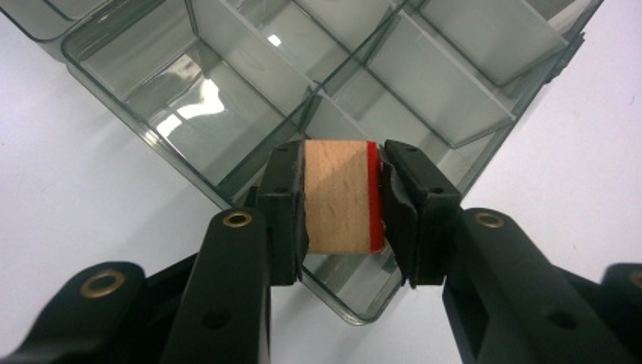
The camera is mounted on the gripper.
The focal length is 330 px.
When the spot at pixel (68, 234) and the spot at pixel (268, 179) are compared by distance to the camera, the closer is the spot at pixel (268, 179).
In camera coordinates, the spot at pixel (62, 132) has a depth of 13 centimeters.
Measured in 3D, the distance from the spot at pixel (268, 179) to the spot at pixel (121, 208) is 9 centimeters.
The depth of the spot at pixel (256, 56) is 13 centimeters.
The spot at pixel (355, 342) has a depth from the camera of 14 centimeters.
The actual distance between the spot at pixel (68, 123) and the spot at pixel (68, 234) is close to 5 centimeters.
